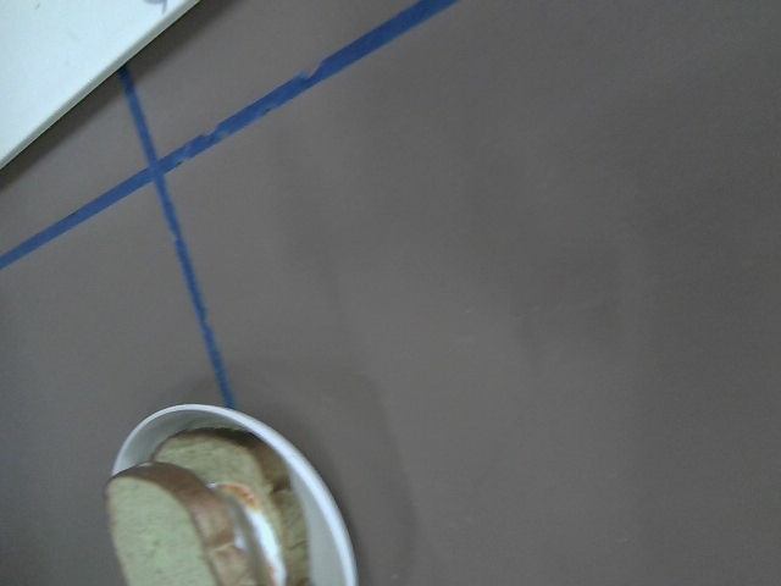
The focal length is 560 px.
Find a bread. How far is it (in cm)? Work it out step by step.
Location: (228, 458)
Edges: (189, 430), (308, 552)
Span in pixels = √((308 - 189)² + (552 - 430)²) = 170 px
Physical span ≈ 10.8 cm
Distance = focal length · physical span / span in pixels = 560 · 10.8 / 170 = 35.6 cm
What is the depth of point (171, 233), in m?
0.376
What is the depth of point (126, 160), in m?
0.383
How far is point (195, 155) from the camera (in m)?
0.356
